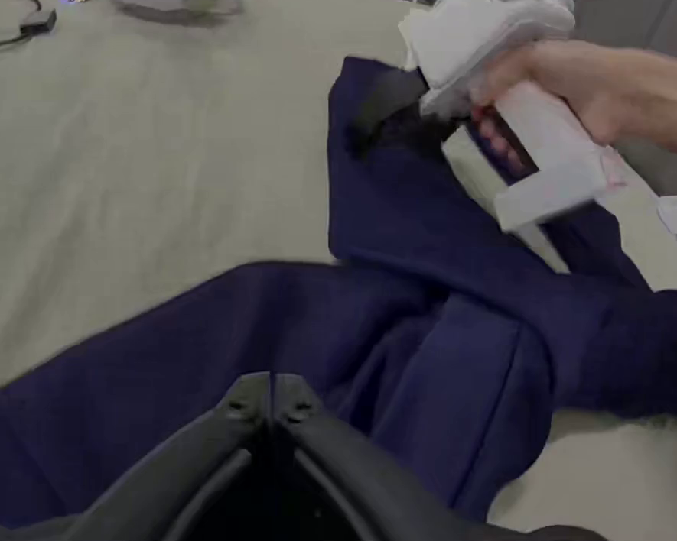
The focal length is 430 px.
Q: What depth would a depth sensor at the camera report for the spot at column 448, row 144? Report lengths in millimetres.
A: 469 mm from the camera.
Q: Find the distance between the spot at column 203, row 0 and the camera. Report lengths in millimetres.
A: 483 mm, roughly.
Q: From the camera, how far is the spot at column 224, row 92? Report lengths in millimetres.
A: Its depth is about 399 mm.
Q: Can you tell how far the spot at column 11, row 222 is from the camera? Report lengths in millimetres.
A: Around 228 mm.
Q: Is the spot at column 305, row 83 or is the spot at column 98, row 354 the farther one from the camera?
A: The spot at column 305, row 83 is the more distant one.
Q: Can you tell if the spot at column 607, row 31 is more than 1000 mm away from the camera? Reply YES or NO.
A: NO
